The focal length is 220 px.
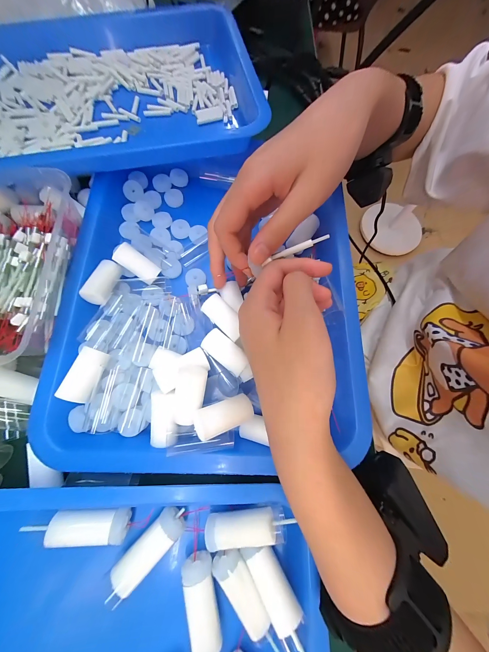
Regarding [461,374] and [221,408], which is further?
[461,374]

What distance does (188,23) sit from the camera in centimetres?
29.4

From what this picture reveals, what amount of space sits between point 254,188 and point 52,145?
0.250 metres

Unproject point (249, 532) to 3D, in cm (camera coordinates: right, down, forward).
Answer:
(0.3, 14.2, 15.3)

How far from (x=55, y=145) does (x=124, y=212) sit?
9.2 centimetres

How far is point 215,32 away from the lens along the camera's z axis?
293 millimetres

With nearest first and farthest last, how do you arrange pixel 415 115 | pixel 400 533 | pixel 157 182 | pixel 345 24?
1. pixel 400 533
2. pixel 415 115
3. pixel 157 182
4. pixel 345 24

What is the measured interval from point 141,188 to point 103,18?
0.780ft

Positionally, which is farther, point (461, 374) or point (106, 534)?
point (461, 374)

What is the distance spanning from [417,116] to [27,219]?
39.9cm

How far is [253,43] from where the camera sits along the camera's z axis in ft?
1.102

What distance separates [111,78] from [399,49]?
2.512 m

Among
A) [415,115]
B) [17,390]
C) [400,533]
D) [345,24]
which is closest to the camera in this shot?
[400,533]

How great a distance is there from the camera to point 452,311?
10.65 inches

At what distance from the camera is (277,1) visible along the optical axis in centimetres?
32.6

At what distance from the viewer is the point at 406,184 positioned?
289mm

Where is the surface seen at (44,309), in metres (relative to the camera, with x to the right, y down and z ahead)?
(-0.166, -0.014, 0.185)

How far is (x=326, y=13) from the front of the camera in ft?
3.288

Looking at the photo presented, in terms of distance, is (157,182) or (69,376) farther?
(157,182)

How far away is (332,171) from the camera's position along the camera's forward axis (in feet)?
0.474

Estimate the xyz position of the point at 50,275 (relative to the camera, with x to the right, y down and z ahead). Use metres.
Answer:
(-0.168, -0.043, 0.191)

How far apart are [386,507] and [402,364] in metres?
0.218

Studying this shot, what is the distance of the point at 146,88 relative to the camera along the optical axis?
270 mm
